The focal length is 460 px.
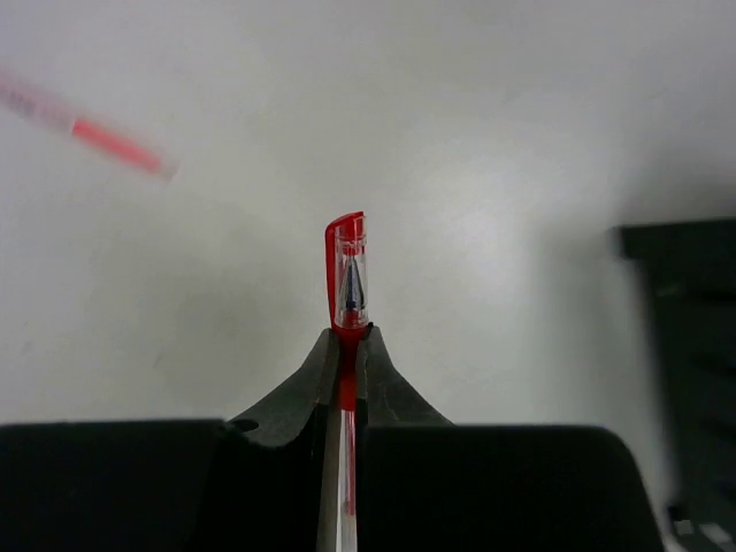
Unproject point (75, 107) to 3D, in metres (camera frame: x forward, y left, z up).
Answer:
(0.227, 0.149, 0.087)

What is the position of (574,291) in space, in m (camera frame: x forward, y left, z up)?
(0.246, -0.111, -0.007)

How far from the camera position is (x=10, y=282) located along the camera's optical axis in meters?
0.235

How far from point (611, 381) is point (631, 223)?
87 millimetres

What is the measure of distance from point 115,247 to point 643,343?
0.948 feet

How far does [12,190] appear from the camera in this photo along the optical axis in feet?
0.755

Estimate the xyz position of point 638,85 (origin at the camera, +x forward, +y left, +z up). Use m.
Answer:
(0.236, -0.141, 0.102)

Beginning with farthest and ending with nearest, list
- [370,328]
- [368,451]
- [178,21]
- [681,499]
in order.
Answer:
[681,499]
[178,21]
[370,328]
[368,451]

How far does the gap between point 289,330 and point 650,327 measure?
19.3 cm

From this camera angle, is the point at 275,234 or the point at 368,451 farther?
the point at 275,234

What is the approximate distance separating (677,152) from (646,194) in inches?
1.09

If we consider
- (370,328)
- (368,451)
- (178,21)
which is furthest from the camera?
(178,21)

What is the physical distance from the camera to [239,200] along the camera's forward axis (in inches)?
9.25

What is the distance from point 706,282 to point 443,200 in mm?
123

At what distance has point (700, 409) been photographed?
0.699 feet

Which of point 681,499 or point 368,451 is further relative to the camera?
point 681,499

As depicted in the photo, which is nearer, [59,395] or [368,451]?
[368,451]

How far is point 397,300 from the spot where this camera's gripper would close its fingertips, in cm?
9.6

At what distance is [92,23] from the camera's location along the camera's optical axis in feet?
0.735

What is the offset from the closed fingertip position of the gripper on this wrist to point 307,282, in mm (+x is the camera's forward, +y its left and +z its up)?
(91, 28, 18)

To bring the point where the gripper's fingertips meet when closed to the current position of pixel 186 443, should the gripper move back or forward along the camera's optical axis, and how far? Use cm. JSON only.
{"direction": "back", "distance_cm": 11.7}

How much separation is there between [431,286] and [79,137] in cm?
19.7

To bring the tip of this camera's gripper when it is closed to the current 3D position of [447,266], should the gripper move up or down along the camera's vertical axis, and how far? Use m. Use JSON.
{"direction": "up", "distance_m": 0.026}

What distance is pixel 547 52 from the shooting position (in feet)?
0.765

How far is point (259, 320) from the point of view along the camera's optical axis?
9.50 inches

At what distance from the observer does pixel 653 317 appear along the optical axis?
9.20 inches

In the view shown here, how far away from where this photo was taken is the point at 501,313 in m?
0.245
